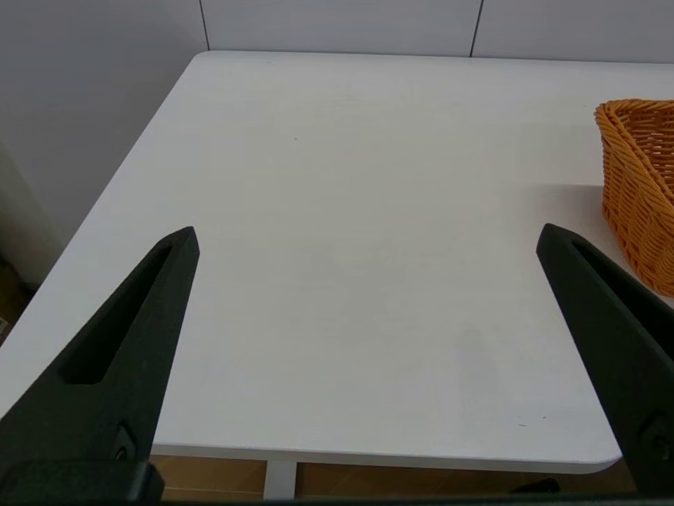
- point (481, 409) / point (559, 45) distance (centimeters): 60.7
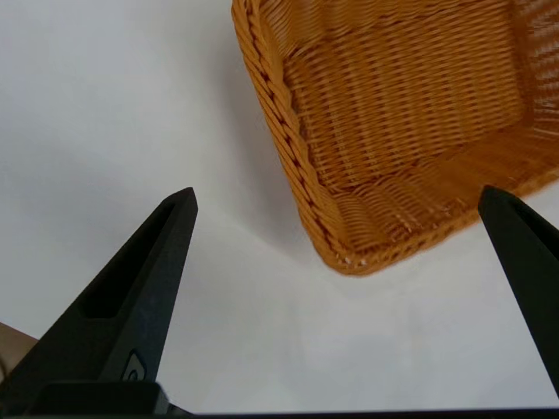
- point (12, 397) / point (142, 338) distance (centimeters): 2.3
